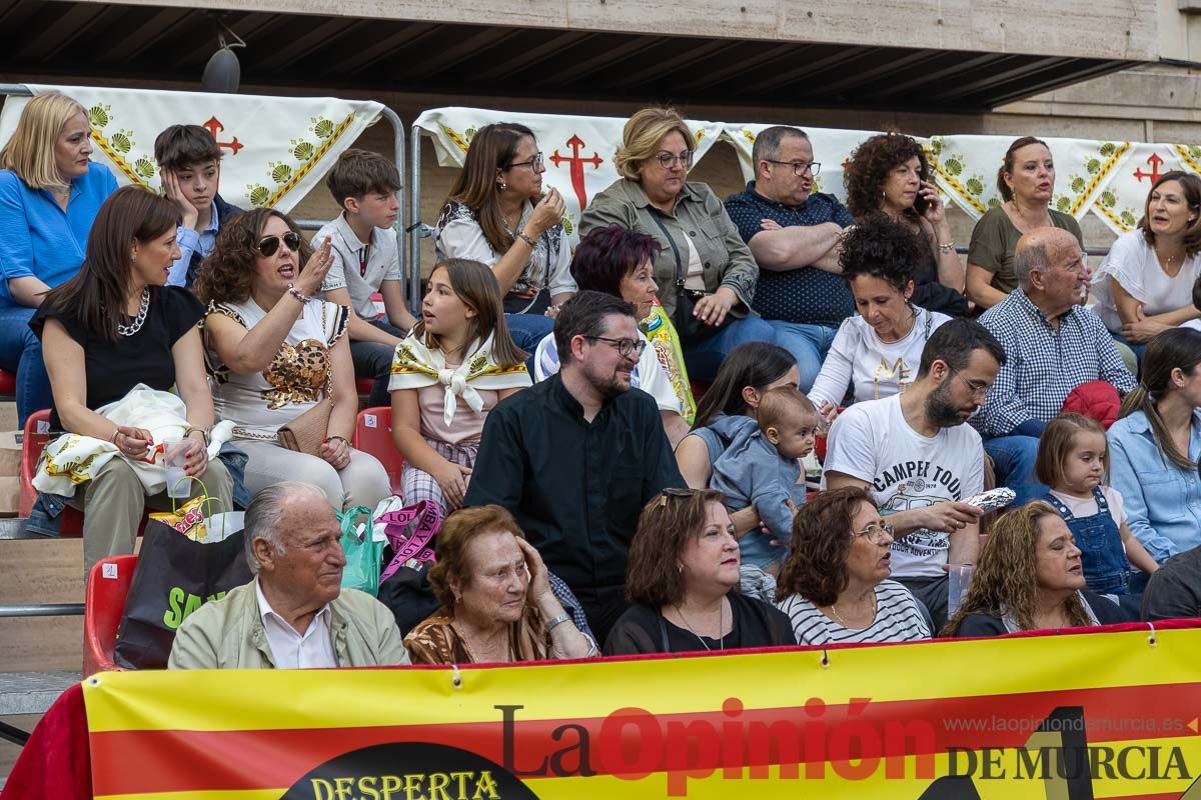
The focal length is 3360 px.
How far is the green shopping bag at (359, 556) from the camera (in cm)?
1106.2
